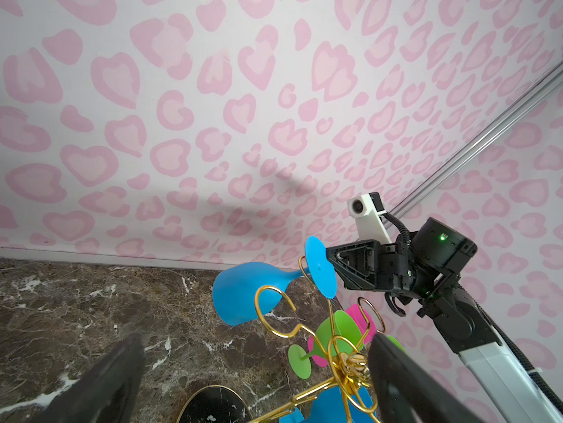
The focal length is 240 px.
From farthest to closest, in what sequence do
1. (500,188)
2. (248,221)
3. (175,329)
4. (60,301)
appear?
(500,188) → (248,221) → (175,329) → (60,301)

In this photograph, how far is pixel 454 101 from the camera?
0.649m

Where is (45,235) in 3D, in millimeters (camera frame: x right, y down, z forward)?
(-420, 40, 372)

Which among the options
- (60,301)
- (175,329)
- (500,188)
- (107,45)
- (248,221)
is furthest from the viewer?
(500,188)

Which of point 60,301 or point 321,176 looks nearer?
point 60,301

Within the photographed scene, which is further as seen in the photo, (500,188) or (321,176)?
(500,188)

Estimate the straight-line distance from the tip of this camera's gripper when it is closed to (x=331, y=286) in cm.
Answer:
23.7

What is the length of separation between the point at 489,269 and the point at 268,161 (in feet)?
2.368

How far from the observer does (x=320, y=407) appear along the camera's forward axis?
42.6cm

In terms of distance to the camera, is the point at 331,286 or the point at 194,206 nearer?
the point at 331,286

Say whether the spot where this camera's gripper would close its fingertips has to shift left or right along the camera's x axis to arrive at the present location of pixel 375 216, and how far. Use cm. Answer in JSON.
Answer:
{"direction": "right", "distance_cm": 15.6}

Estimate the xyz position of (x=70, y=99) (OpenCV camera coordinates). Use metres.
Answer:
(-0.272, -0.134, 0.273)

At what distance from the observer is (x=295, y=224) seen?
2.331ft

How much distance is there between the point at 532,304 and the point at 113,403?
95.3 centimetres

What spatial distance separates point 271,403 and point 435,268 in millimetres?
396

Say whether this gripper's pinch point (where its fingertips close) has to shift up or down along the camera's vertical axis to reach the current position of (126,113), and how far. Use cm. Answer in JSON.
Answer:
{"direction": "up", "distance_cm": 18.2}

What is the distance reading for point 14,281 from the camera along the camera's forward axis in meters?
0.320

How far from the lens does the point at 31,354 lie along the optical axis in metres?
0.286

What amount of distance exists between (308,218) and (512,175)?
59.3 cm

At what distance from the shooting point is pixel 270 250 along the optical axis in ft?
2.455

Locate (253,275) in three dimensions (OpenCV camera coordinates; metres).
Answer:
(-0.042, 0.086, 0.339)

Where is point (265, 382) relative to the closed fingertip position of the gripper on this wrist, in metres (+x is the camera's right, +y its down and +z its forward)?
(-0.024, 0.293, 0.415)

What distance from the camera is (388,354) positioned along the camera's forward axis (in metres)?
0.086

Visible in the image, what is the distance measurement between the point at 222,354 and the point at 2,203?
17.61 inches

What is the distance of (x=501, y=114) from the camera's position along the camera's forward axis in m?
0.774

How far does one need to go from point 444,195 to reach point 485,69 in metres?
0.356

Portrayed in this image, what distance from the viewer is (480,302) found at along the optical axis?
0.758 meters
